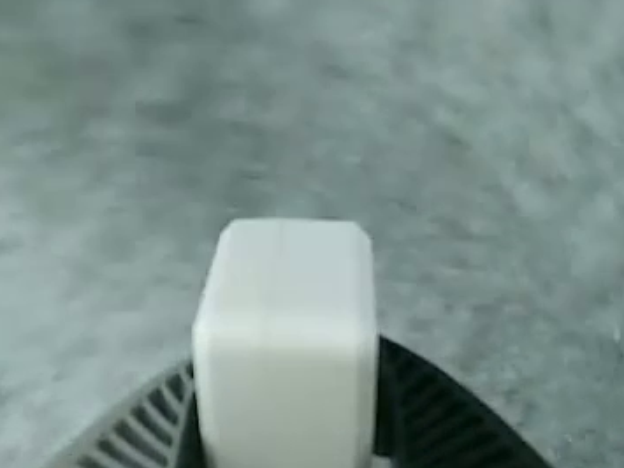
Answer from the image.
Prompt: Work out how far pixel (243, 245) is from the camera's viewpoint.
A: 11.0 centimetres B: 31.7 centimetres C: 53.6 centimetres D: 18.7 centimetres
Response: A

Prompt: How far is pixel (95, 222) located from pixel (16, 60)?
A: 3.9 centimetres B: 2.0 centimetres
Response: A

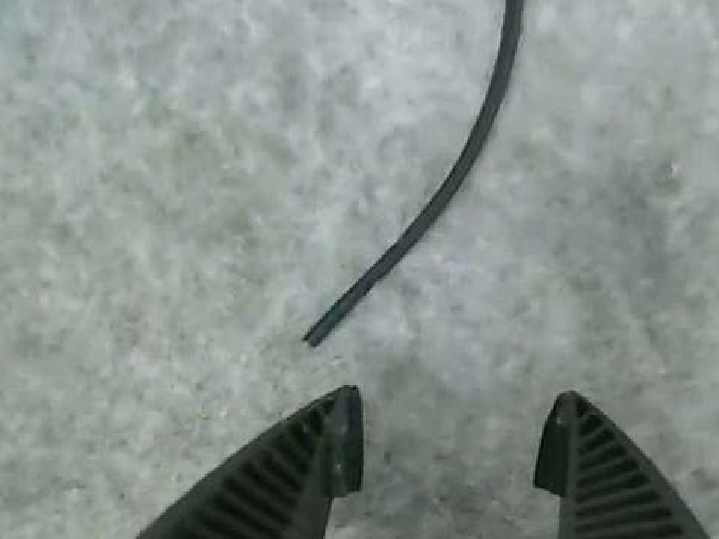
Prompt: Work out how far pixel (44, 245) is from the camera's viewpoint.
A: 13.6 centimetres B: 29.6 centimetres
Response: A

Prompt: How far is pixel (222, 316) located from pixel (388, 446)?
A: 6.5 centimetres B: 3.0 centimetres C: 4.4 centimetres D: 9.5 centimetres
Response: C

